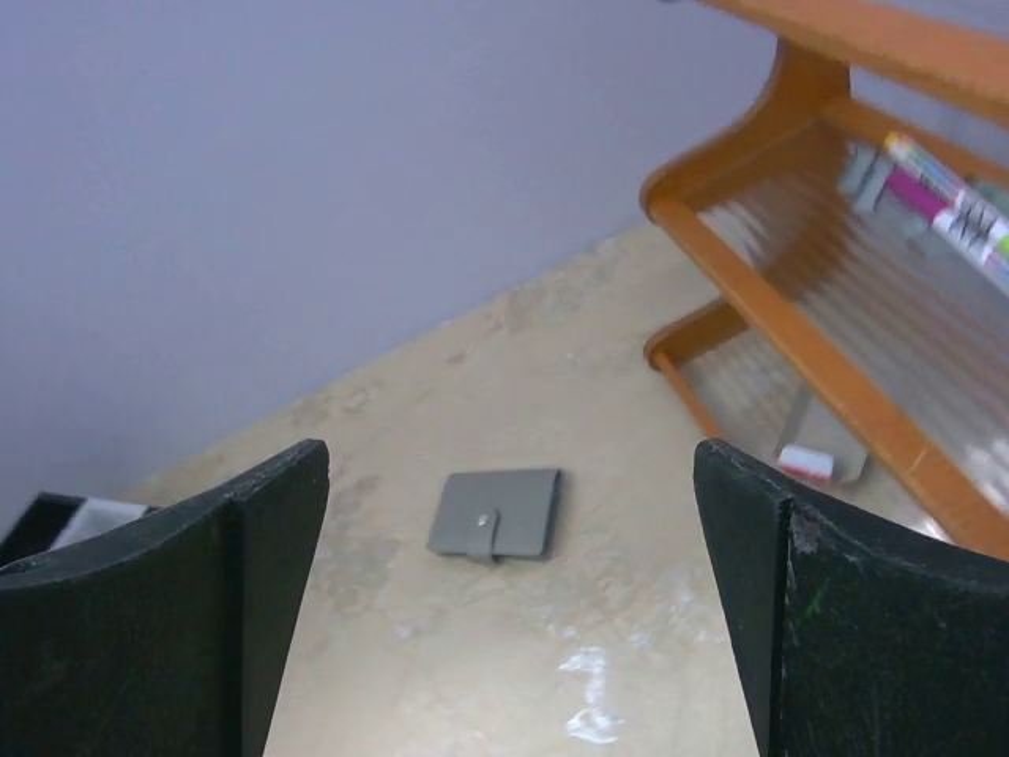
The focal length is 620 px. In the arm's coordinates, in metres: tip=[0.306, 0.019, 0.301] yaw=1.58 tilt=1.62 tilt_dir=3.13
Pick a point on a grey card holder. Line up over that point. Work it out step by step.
Grey card holder: at (495, 513)
Going straight down, the gripper lands at: (742, 730)
Offset right in the image ≈ -0.149 m
Offset up in the image ≈ 0.166 m
Image right, in the arm's axes = (cos(yaw), sin(yaw)) = (cos(1.58), sin(1.58)) = (-0.009, 1.000)
Image up, in the arm's axes = (-sin(yaw), cos(yaw)) = (-1.000, -0.009)
Move = offset right · image right + offset up · image up = -0.149 · (-0.009, 1.000) + 0.166 · (-1.000, -0.009) = (-0.165, -0.150) m
Target = tip + move = (0.306, 0.019) + (-0.165, -0.150) = (0.141, -0.131) m
Distance to move = √((-0.165)² + (-0.150)²) = 0.223 m
Lined up to begin with (within 0.02 m)? 0.223 ≥ 0.02, so no
